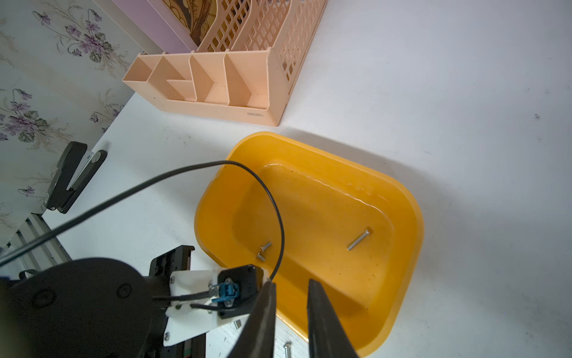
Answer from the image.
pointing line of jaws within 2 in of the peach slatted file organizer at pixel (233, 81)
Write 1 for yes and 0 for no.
0
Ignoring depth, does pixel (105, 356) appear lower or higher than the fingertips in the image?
lower
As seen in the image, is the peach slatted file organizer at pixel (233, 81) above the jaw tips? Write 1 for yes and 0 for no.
1
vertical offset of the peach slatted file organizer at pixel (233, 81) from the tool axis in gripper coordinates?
up 2.8 in
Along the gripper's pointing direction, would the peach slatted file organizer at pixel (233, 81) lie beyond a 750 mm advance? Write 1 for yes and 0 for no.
0
